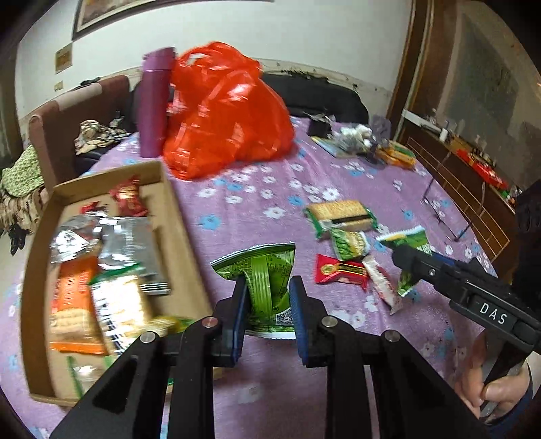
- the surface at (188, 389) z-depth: 4.4 cm
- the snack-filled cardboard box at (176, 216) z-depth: 20.3 cm
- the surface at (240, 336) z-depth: 7.9 cm
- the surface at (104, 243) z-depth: 16.3 cm
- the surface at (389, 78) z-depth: 128.0 cm
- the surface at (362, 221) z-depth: 26.7 cm
